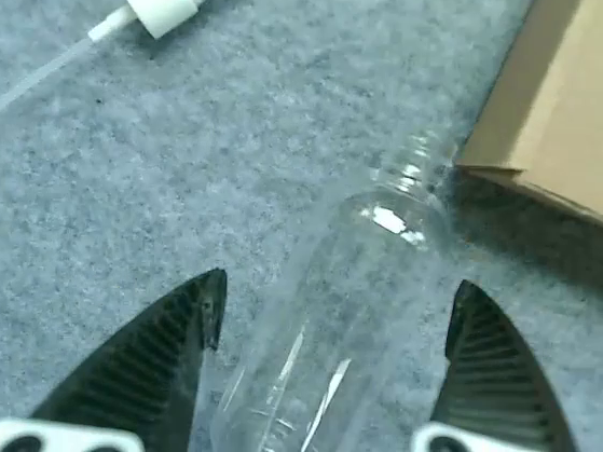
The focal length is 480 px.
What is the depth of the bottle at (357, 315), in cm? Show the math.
Real size ≈ 5.1 cm
Opposite edges: (284, 268), (412, 351)
Size in pixels = √((412 − 284)² + (351 − 268)²) = 153 px
Distance from the camera = focal length × real size ÷ size in pixels = 480 × 5.1 ÷ 153 = 16.0 cm
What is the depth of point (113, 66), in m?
0.167
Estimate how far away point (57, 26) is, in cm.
16.9
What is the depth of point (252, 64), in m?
0.162
